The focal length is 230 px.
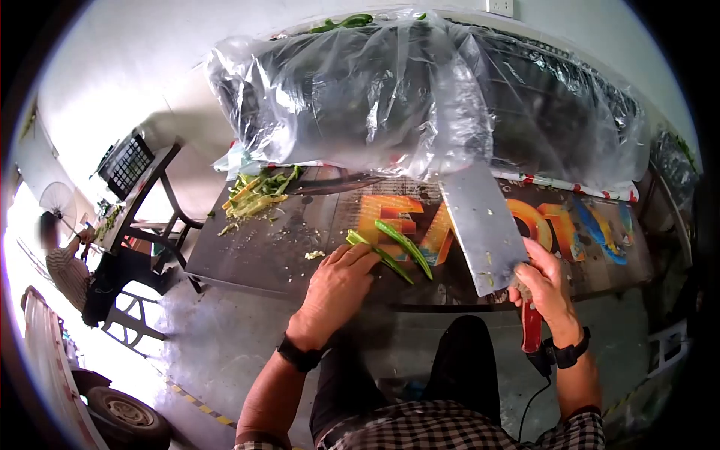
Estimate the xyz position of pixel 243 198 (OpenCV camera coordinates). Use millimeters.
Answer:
(-258, -75, 466)

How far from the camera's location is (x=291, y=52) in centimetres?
27.8

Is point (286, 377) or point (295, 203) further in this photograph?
point (295, 203)

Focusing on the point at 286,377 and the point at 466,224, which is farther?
the point at 466,224

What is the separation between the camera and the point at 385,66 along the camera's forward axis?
25.5cm

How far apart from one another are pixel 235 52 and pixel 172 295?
169.1cm

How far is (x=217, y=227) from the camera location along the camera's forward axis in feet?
1.526

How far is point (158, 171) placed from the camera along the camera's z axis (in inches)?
33.43

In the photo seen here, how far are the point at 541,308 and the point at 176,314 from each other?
1.829 metres

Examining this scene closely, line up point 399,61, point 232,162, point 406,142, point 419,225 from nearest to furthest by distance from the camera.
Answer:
point 399,61 < point 406,142 < point 419,225 < point 232,162

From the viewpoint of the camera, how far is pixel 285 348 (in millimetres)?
245

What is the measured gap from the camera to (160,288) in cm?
124.8

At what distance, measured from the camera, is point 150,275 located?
1244 mm

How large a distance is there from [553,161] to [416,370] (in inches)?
35.27

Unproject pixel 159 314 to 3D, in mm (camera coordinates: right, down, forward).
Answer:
(-1477, 607, 1141)

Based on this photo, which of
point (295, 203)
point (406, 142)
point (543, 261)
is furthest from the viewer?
point (295, 203)

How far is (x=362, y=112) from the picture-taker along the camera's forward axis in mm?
290

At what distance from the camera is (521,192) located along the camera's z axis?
0.387 meters

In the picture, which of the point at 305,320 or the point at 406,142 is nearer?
the point at 305,320

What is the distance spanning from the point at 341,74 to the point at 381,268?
0.293m

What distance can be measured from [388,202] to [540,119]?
36.1 cm

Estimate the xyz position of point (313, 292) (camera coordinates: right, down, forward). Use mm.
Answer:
(-60, 79, 292)

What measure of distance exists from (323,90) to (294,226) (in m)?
0.247
